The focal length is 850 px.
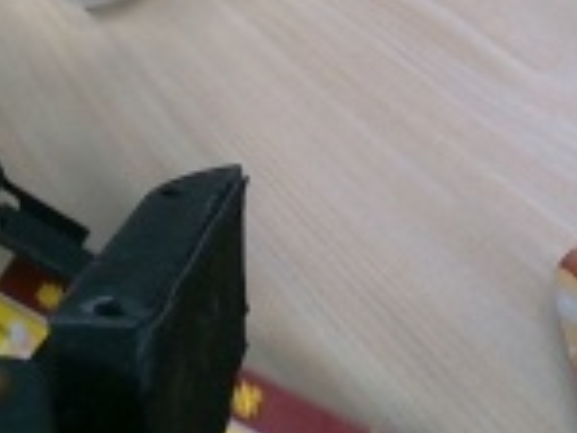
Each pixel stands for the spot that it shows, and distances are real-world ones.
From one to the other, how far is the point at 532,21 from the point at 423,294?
0.09m

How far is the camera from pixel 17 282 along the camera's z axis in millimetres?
227

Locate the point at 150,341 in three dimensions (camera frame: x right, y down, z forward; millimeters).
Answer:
(-11, 10, 71)

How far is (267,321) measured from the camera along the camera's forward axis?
22.0cm

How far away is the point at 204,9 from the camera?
0.950 ft

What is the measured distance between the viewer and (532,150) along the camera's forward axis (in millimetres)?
212

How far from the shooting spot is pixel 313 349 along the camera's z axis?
0.691 ft

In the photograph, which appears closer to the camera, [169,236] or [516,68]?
[169,236]

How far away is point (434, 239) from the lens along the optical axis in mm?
211

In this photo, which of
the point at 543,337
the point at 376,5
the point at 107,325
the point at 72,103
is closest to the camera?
the point at 107,325

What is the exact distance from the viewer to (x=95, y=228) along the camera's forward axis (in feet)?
0.86

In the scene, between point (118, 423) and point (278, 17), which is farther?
point (278, 17)

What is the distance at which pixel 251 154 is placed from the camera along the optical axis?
0.820ft

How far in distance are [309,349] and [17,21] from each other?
0.634 ft

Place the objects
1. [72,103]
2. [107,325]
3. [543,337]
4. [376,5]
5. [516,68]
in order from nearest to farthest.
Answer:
[107,325]
[543,337]
[516,68]
[376,5]
[72,103]

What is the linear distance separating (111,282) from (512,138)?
6.26 inches

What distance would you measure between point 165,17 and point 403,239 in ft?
0.43

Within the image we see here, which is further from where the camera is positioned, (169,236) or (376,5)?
(376,5)

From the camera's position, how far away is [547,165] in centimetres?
20.8

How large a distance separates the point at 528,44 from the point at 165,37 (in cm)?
12.5

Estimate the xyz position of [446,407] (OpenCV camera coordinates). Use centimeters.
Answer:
(3.6, 4.3, 19.0)

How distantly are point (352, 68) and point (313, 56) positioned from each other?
15mm

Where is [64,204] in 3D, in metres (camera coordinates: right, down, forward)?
(-0.068, -0.004, 0.272)
